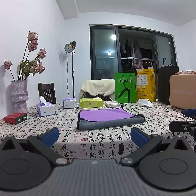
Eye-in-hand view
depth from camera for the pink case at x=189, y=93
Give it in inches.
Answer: 20.3in
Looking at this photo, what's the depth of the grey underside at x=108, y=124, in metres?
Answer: 0.445m
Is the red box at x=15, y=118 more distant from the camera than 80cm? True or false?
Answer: False
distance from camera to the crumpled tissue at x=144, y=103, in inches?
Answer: 31.4in
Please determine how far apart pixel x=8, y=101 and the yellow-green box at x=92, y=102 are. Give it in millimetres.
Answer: 637mm
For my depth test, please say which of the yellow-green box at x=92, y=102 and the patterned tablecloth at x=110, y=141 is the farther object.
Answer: The yellow-green box
